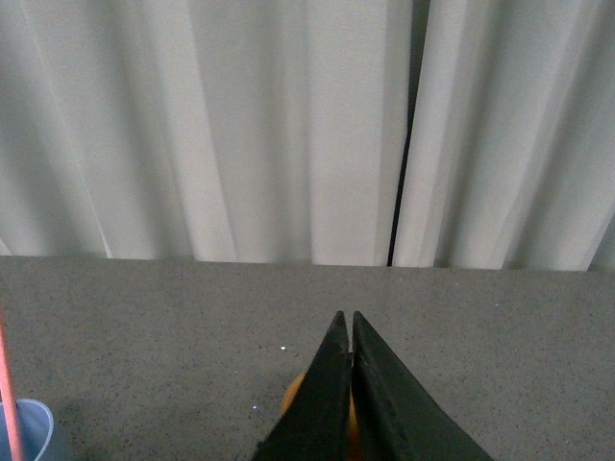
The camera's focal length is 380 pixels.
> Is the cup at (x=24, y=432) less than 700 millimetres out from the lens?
Yes
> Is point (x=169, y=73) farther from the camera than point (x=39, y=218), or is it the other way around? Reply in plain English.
Point (x=39, y=218) is more distant.
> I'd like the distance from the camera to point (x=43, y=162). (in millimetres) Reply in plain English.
I'd estimate 594 millimetres.
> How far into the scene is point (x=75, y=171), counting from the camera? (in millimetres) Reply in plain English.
Estimated at 554 millimetres.
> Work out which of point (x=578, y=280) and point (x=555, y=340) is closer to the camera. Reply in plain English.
Point (x=555, y=340).
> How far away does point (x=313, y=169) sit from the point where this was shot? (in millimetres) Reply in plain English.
About 527 millimetres from the camera.
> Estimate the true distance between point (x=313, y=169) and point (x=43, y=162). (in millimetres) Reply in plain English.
428 millimetres or so.
